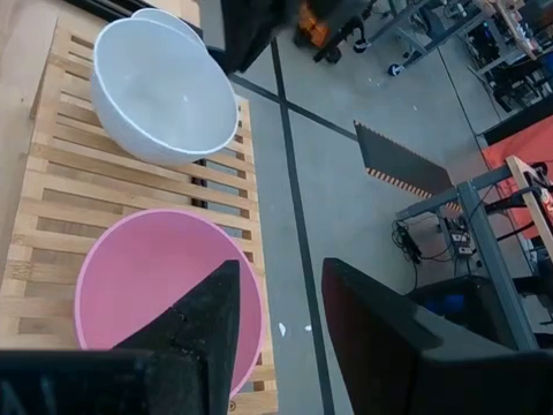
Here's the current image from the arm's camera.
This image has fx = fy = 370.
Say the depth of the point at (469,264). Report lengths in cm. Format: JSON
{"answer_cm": 259.8}
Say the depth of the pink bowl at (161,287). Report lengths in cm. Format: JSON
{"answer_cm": 30.4}
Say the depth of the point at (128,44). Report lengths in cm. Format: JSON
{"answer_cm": 34.4}
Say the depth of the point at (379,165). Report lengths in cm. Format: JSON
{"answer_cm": 297.4}
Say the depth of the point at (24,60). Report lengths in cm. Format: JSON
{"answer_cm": 50.5}
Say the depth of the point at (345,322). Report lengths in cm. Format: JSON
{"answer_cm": 8.8}
